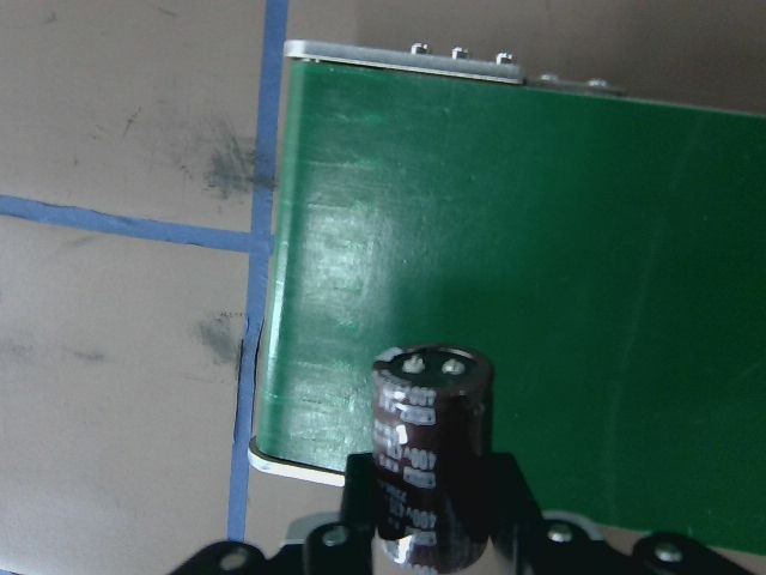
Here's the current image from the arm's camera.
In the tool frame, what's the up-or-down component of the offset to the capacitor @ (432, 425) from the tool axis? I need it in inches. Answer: up 1.1 in
